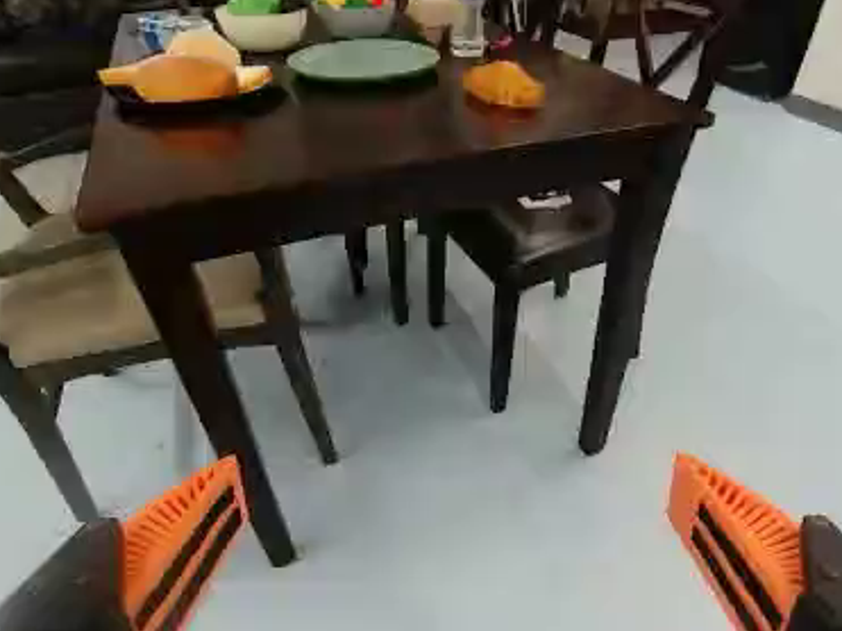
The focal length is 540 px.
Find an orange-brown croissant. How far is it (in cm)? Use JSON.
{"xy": [504, 82], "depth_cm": 74.5}
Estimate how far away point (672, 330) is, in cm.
152.2
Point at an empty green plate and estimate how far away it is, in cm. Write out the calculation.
Location: (364, 62)
Opposite edges: (289, 61), (436, 61)
Size in pixels = 436 - 289 = 147 px
True size ≈ 24.7 cm
Distance = focal length · true size / size in pixels = 540 · 24.7 / 147 = 90.7 cm
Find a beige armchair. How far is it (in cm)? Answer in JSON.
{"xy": [53, 282], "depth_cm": 93.7}
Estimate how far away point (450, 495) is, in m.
1.088
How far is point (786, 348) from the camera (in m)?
1.467
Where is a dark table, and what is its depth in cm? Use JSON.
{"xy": [371, 146], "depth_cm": 65.4}
